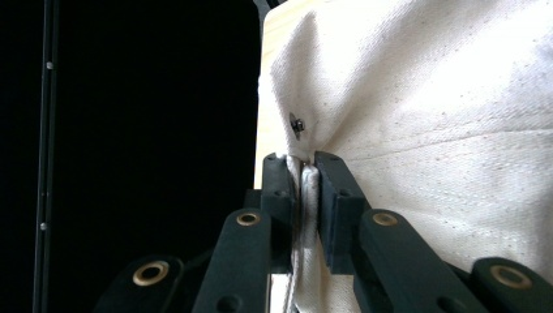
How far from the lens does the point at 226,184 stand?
4.286 ft

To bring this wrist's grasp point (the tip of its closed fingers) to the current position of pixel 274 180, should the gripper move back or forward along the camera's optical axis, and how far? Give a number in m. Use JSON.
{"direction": "back", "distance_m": 0.024}

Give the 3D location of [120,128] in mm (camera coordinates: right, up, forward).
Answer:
(-577, 103, 1048)

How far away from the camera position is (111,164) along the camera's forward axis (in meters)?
1.04

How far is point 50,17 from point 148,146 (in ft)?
1.67

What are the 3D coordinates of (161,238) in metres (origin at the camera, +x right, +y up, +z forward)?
(-0.472, -0.337, 1.162)

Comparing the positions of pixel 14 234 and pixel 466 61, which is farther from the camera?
pixel 14 234

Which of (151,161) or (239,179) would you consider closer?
(151,161)

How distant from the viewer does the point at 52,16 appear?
910mm

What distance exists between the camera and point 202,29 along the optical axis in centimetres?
120.5

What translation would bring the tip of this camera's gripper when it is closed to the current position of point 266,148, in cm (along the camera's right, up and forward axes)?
(-3.0, 2.5, 54.2)

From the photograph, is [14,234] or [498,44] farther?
[14,234]

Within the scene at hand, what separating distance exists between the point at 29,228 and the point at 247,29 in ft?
3.76

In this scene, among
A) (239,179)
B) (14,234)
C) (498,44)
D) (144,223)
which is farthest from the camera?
(239,179)

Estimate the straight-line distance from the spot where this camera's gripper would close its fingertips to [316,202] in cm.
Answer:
2.1

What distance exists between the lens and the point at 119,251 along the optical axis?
1.08 meters

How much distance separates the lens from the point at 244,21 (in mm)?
1324

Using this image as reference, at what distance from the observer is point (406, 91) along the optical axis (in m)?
0.16

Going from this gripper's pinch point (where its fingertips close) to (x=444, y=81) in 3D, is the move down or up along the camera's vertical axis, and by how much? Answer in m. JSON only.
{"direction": "up", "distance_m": 0.047}

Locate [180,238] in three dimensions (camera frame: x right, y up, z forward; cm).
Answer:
(-40.7, -34.9, 120.8)

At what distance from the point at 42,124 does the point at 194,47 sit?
0.61 m

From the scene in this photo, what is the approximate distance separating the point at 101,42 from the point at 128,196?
1.856 feet

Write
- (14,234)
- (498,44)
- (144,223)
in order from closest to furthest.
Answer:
1. (498,44)
2. (14,234)
3. (144,223)

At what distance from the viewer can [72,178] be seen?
0.98 m

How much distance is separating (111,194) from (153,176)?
15.8cm

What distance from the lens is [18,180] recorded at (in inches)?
35.40

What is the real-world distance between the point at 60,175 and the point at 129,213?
0.26 metres
